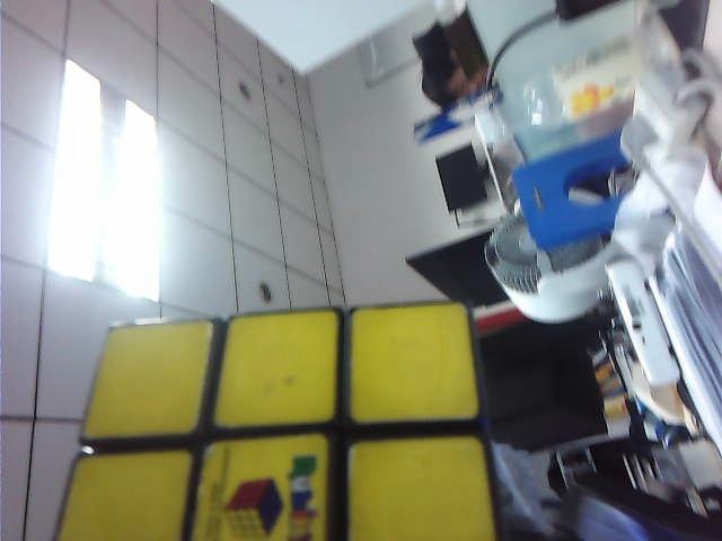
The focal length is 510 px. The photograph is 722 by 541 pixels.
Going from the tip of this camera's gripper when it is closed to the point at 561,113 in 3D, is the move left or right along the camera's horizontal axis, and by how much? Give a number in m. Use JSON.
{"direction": "right", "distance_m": 0.223}

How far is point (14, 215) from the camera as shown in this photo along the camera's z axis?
2.022m

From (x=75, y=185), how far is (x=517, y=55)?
2.279m

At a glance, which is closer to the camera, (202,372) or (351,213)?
(202,372)

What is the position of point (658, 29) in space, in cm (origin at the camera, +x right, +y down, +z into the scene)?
(28.8, -23.7, 50.9)

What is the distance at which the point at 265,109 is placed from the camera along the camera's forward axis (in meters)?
4.129

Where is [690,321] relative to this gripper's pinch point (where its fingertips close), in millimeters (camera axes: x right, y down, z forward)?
(349, 19, 447)

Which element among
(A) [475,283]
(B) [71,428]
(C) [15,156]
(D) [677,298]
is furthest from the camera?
(C) [15,156]

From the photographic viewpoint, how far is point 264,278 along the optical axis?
11.017 ft

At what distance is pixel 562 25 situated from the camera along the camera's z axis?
549mm

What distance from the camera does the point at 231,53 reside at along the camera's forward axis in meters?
3.931

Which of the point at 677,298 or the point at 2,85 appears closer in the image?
the point at 677,298

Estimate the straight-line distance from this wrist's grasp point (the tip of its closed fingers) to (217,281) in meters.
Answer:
2.962

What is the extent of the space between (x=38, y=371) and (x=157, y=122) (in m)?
1.592

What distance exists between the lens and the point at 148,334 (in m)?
0.079

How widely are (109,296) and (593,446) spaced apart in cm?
261.3

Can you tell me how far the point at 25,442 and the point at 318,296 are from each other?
228.3 centimetres

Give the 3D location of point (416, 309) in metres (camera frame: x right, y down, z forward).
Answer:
(0.007, 0.006, 0.074)

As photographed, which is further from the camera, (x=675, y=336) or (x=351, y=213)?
(x=351, y=213)

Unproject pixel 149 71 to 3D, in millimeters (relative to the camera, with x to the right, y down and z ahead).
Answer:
(-1273, -1153, 3010)

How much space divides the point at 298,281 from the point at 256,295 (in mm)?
520

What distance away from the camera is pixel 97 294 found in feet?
7.322

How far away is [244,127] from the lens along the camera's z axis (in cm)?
374.1

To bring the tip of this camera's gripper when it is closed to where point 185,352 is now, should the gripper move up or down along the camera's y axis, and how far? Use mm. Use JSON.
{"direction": "up", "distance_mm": 25}

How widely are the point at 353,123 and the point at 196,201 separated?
2.051m

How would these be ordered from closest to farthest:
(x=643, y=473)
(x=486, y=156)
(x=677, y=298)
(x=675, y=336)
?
(x=677, y=298) → (x=675, y=336) → (x=643, y=473) → (x=486, y=156)

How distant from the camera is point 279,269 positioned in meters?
3.542
